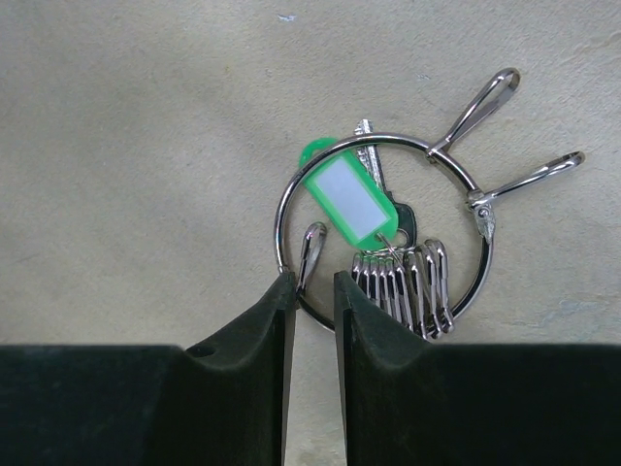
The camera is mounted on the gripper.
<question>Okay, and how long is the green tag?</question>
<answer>~3.5cm</answer>
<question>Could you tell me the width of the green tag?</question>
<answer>~2.2cm</answer>
